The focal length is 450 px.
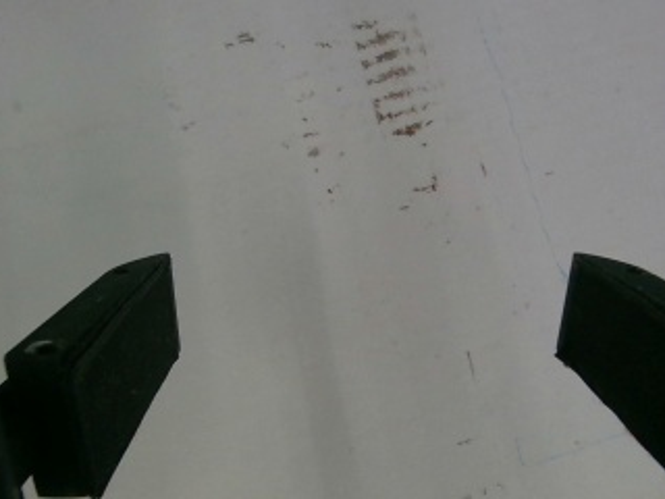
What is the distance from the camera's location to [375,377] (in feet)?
0.767

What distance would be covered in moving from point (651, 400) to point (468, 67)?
23.1cm

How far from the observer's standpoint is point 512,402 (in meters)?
0.240

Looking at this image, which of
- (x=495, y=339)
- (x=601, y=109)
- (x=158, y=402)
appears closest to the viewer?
(x=158, y=402)

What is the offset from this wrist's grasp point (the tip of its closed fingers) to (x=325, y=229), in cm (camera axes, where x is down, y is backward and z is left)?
(-1.7, -12.8, 1.1)

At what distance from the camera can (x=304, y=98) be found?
24.8 cm

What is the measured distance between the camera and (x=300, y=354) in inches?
9.09

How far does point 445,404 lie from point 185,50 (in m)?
0.235

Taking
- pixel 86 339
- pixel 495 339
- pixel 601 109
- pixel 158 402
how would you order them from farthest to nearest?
pixel 601 109, pixel 495 339, pixel 158 402, pixel 86 339

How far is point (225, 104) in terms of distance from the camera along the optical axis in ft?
0.796

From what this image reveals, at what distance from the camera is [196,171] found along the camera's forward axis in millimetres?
236

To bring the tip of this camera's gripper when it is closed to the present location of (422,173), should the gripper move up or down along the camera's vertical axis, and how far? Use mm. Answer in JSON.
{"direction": "up", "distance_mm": 48}

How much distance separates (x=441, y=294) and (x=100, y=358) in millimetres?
200

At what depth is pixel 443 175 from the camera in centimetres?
25.1

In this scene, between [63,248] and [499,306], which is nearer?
[63,248]

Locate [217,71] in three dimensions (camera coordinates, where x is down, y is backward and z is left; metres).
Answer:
(-0.097, -0.244, 0.063)

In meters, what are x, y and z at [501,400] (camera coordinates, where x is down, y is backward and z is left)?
(0.080, -0.240, -0.090)

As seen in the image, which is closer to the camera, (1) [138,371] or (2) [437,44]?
(1) [138,371]

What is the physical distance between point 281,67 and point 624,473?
287 millimetres

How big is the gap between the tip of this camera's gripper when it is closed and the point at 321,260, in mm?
126

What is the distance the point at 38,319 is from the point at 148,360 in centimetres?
17.6

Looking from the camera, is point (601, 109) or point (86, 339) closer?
point (86, 339)

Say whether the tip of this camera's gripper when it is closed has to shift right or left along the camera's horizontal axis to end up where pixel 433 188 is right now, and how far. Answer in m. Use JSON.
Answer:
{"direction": "right", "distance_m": 0.048}

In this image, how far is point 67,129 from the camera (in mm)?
232

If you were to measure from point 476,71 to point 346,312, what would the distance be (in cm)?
15.8

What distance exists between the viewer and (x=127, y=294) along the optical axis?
7.8 cm

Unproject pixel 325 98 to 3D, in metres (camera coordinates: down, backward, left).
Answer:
(-0.083, -0.249, 0.004)
